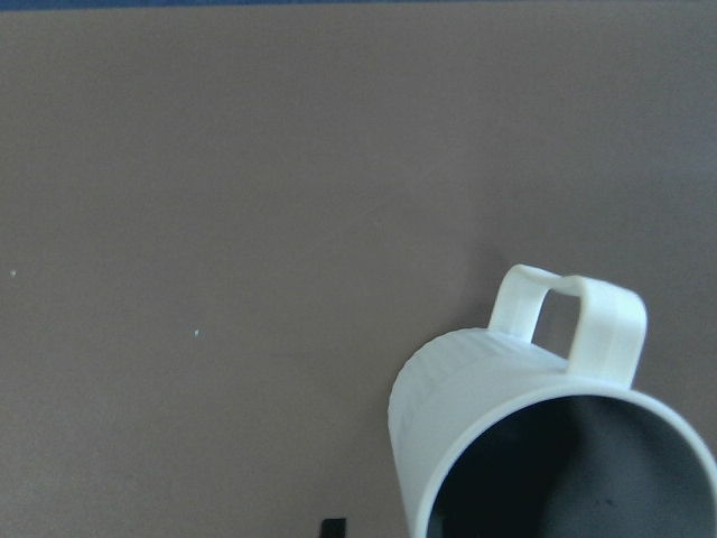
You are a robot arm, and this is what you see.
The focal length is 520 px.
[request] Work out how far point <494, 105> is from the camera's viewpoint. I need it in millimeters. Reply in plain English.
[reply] Estimated at 230 mm.
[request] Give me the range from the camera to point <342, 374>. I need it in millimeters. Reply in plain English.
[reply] It's about 236 mm away.
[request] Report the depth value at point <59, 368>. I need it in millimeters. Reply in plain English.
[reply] It's 230 mm away.
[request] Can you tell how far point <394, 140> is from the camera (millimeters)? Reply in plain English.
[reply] Point <394, 140> sits about 229 mm away.
